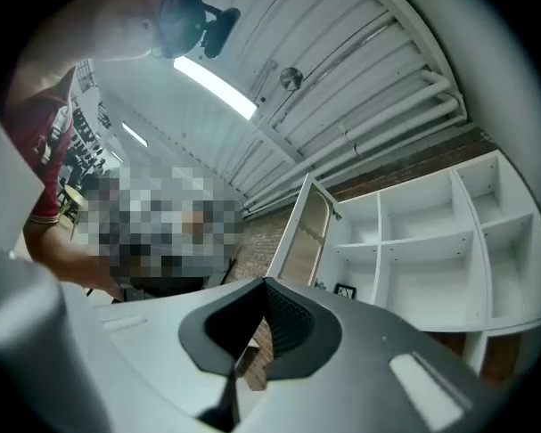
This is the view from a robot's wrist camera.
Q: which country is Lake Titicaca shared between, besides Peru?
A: Bolivia
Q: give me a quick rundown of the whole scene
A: It's a wide-angle indoor view, with a black and grey gripper in the foreground and a mostly empty white cubby shelf on the right. A person in a red top is at the left edge, next to a pixelated area. Above are a pale ceiling with exposed pipes and strip lights, and there's some brick wall behind the shelf.
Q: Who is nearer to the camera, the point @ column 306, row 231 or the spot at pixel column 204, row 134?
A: point @ column 306, row 231
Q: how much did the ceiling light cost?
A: Can't tell from the photo.
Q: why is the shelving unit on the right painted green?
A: It isn't green, the shelving unit on the right is white.
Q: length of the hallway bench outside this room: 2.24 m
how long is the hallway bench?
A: 2.24 m
